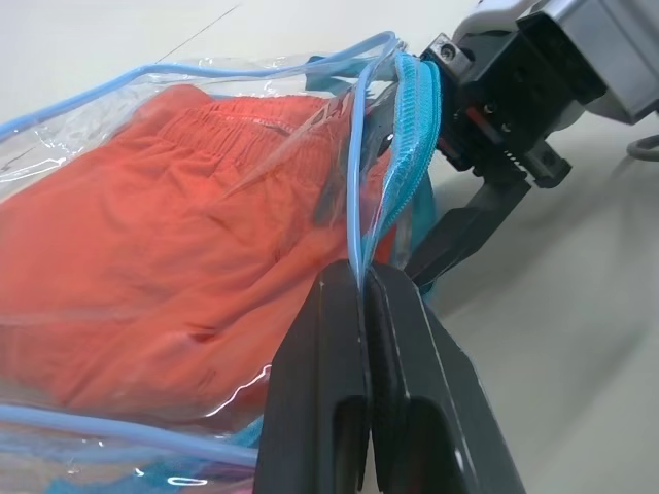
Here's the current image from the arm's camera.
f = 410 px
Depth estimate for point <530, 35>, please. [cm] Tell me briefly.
Depth: 12.8 centimeters.
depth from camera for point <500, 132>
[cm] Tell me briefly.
Depth: 15.7 centimeters.
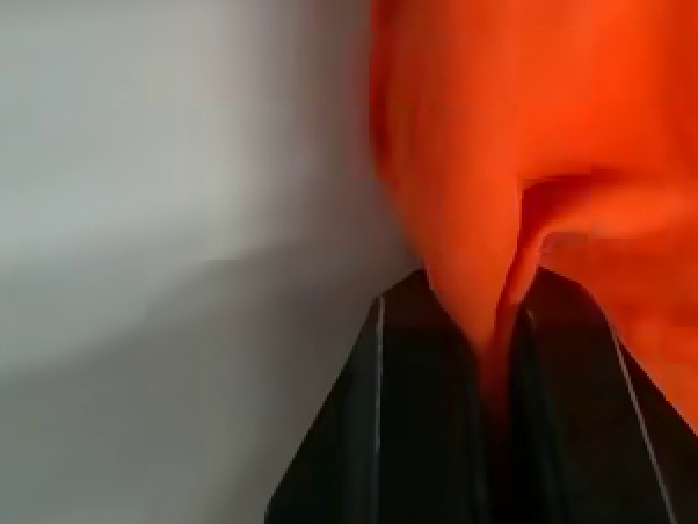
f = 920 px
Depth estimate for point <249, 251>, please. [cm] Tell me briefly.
Depth: 9.4 centimeters.
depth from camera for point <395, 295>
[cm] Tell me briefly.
Depth: 7.5 centimeters.
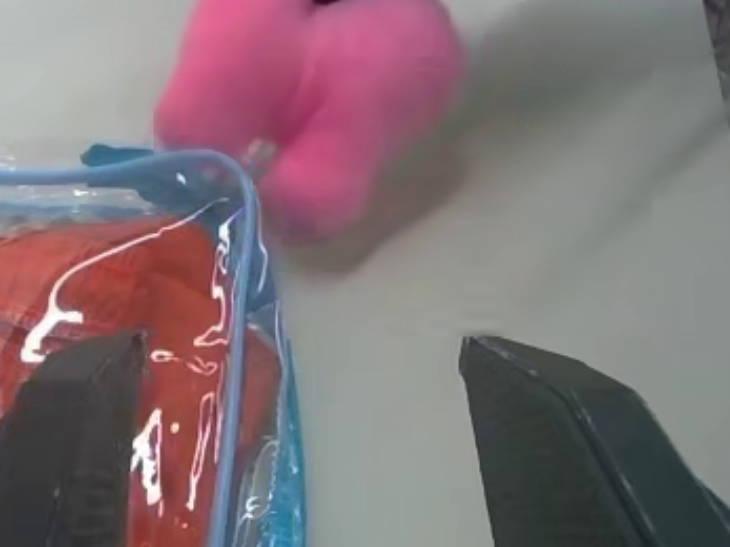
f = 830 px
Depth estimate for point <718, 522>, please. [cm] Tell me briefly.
Depth: 6.7 centimeters.
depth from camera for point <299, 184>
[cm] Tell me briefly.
Depth: 26.4 centimeters.
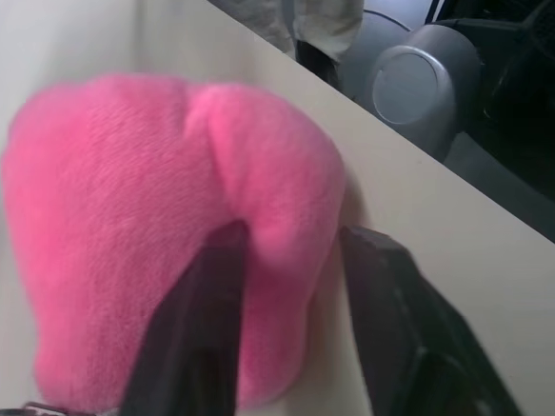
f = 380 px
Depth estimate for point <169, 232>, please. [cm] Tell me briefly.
Depth: 8.9 centimeters.
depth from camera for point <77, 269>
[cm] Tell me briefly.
Depth: 8.7 centimeters.
